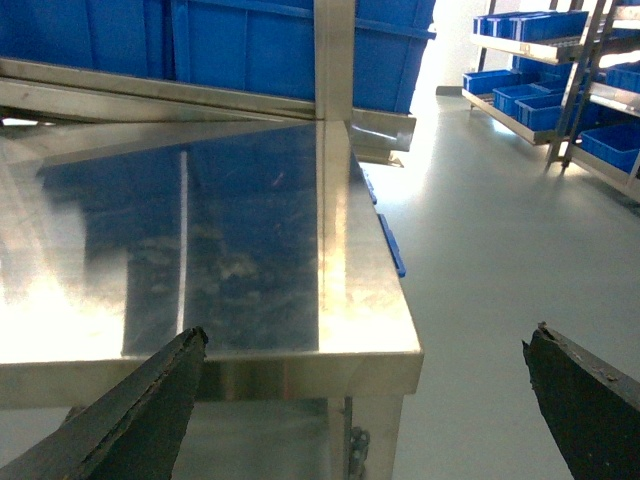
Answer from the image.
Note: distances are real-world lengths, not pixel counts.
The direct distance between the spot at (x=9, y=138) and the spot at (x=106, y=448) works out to 30 inches.
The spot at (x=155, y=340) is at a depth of 10 inches.
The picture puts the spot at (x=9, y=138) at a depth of 25 inches.
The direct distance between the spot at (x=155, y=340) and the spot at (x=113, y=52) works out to 29 inches.
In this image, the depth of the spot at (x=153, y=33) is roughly 29 inches.
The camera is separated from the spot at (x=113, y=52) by 30 inches.
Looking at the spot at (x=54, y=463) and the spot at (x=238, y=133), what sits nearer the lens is the spot at (x=54, y=463).
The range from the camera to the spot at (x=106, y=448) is 3 inches.
